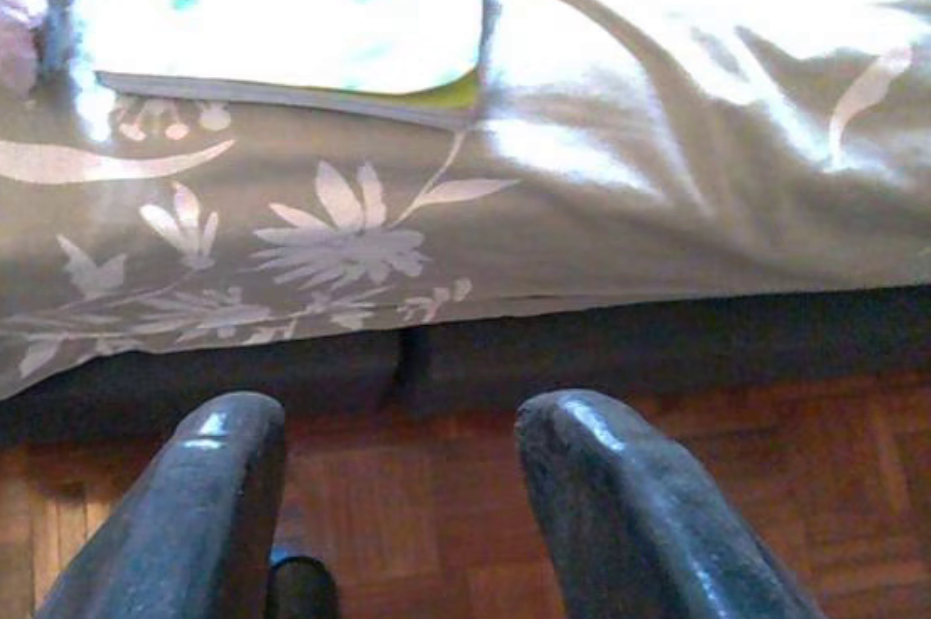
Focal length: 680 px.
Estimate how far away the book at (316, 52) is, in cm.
26.2
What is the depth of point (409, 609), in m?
0.685
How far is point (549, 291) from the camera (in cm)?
40.4
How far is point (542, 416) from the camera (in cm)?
9.4
